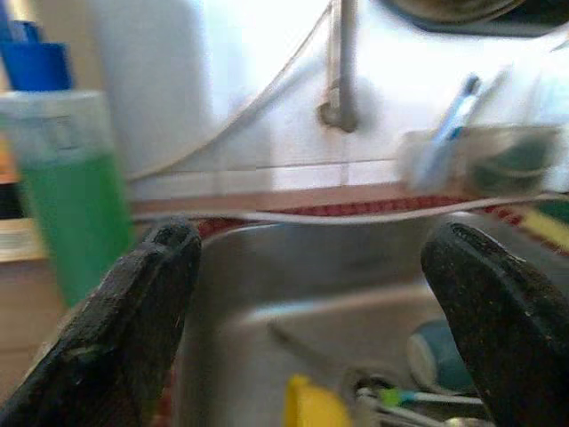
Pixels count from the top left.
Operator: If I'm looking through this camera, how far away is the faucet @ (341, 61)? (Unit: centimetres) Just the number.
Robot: 43.4
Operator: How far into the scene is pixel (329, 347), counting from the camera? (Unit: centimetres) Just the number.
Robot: 46.1
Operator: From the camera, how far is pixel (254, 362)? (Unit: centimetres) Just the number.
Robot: 43.6
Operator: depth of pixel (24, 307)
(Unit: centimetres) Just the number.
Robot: 29.1
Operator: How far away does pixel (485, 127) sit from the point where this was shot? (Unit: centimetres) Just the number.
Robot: 51.5
